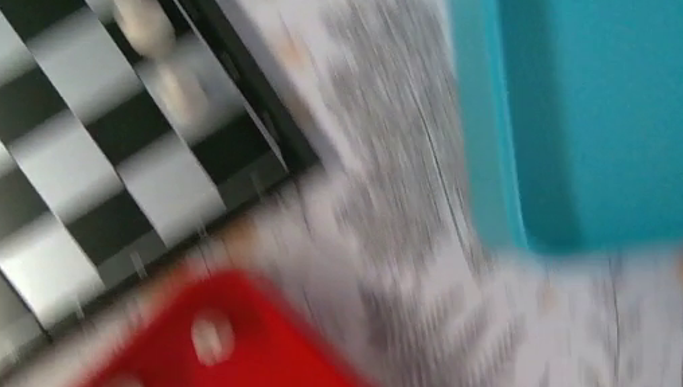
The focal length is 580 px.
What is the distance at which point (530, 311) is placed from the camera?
28.9 centimetres

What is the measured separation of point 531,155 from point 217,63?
0.523 feet

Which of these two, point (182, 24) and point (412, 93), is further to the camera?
point (412, 93)

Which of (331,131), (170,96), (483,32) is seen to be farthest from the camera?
(331,131)

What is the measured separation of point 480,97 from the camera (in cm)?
25.7

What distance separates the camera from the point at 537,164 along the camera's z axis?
0.961ft

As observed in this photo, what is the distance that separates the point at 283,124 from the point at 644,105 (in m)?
0.190

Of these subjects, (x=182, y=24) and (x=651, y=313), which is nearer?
(x=182, y=24)

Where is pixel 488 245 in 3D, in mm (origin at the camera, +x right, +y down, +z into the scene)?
(72, 25, 276)

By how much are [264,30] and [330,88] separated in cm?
4.1

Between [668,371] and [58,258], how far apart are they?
311 mm

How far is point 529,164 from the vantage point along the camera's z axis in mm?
293

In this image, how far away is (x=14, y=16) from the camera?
0.864 feet

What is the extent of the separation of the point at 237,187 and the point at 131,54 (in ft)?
0.240

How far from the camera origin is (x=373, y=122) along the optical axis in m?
0.289

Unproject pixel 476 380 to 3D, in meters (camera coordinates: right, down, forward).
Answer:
(0.070, 0.097, 0.286)

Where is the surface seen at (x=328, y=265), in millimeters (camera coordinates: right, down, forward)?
(-6, 36, 284)

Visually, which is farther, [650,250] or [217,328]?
[650,250]

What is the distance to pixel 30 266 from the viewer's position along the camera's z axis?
0.849 ft

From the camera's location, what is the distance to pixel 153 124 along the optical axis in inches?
10.44

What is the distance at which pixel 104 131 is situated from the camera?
26.4cm

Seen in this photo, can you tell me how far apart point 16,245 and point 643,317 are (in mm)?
307

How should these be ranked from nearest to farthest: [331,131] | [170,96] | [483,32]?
[483,32] < [170,96] < [331,131]
